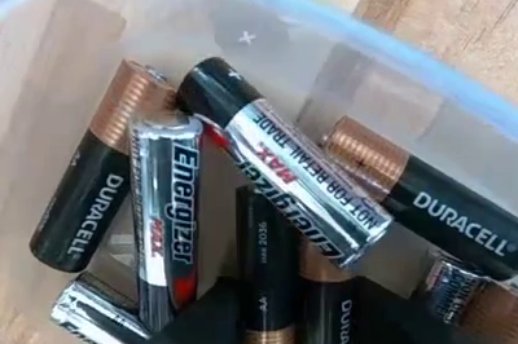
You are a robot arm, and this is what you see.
Q1. For someone opposite the camera, to bring the black-and-copper battery located at (x=470, y=228) closer to the copper-and-black battery located at (x=266, y=234), should I say move it to your left or right?
A1. right

Q2. Held up as a printed transparency and seen from its printed side, which side of the copper-and-black battery located at (x=266, y=234) would the black-and-copper battery located at (x=470, y=228) be on, right or left?
A2. right

